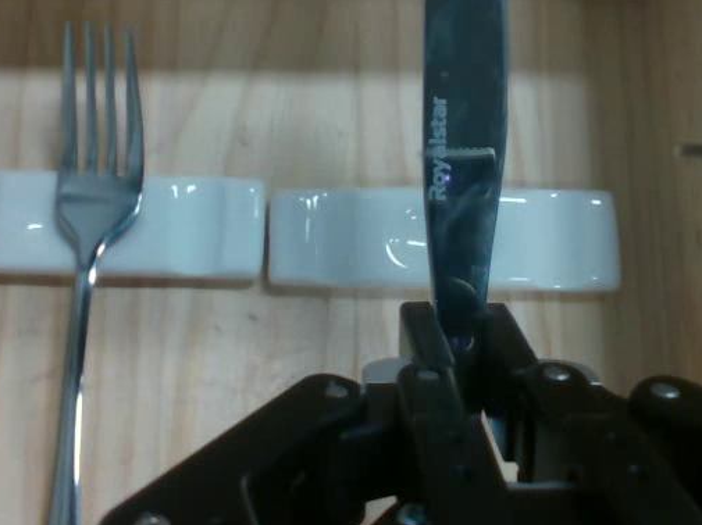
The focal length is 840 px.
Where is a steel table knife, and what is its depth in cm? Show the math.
Location: (460, 102)
Edge pixels: (424, 101), (506, 101)
Size in the image = 506 - 424 = 82 px
True size: about 1.6 cm
Distance = focal length * true size / size in the image = 840 * 1.6 / 82 = 16.4 cm
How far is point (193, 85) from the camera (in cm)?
28.7
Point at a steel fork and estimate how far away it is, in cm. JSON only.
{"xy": [93, 213], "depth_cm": 26.7}
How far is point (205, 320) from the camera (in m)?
0.273
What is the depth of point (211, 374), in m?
0.270
